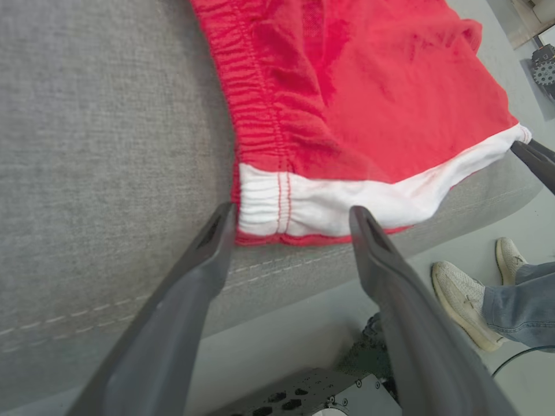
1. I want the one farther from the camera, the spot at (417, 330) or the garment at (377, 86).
The garment at (377, 86)
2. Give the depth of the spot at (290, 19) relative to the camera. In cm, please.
About 10.4 centimeters
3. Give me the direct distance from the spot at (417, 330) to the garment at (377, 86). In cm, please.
About 14.3 centimeters
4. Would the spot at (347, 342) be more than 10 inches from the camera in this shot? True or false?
True
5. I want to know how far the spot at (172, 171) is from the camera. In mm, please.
About 101 millimeters
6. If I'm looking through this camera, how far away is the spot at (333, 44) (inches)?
About 5.5 inches
